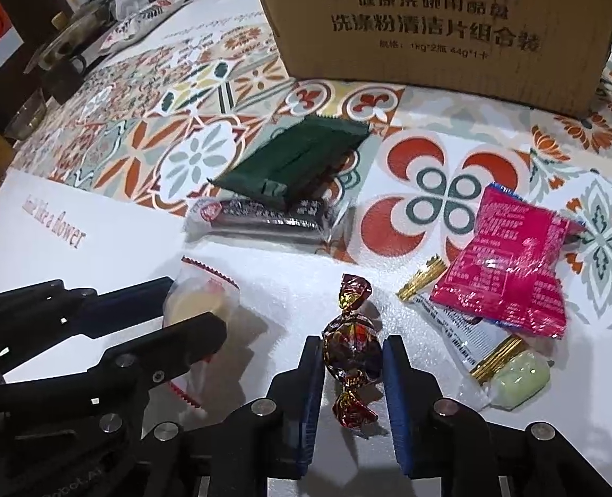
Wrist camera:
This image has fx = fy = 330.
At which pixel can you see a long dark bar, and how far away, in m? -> (264, 216), 0.165 m
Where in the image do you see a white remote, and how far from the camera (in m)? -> The camera can't see the white remote from here.
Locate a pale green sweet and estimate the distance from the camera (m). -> (518, 378), 0.101 m
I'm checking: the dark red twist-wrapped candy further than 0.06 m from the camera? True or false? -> true
